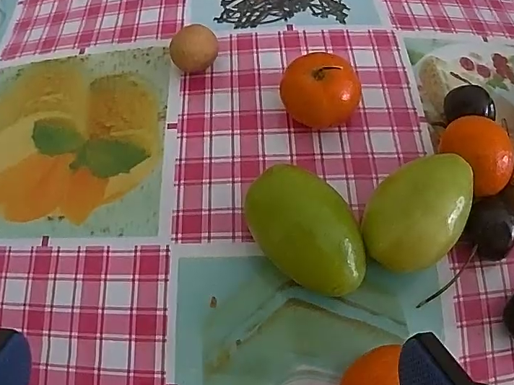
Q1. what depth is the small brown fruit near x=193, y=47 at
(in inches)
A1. 8.6 inches.

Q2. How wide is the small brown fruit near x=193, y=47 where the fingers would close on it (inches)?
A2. 1.0 inches.

